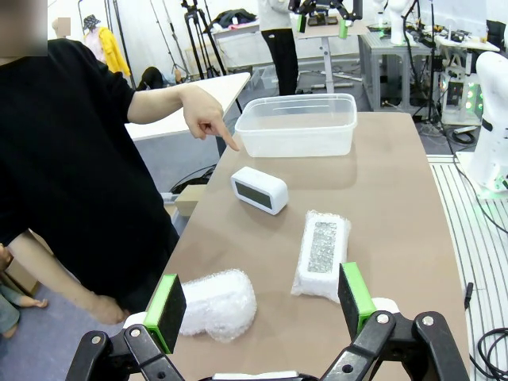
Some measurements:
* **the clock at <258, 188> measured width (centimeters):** 8.0
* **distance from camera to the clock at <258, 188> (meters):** 0.618
